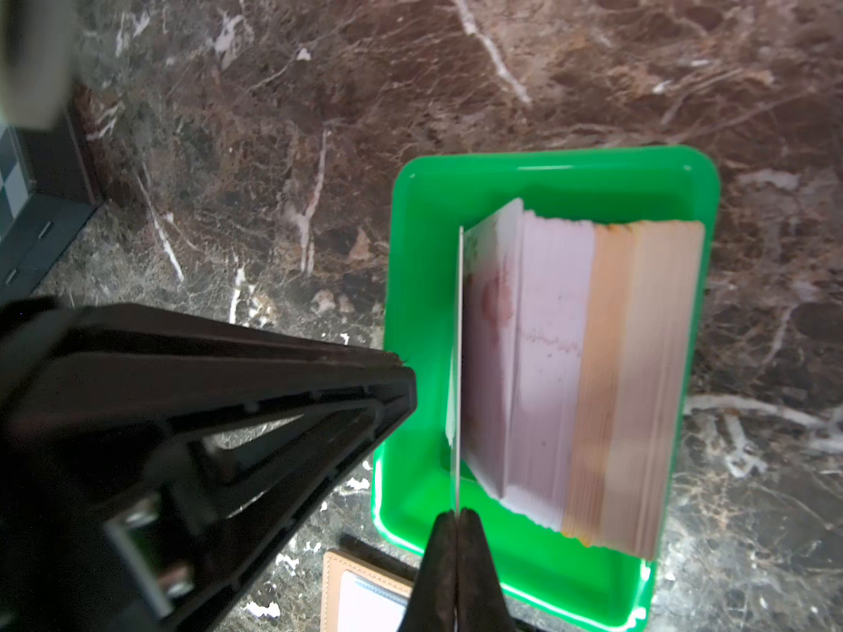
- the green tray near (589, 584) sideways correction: Right: 4.5 cm
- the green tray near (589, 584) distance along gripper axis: 0.5 cm
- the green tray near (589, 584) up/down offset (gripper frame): Down: 3.3 cm
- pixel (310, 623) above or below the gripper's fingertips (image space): Below
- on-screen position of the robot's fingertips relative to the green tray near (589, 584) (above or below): Above
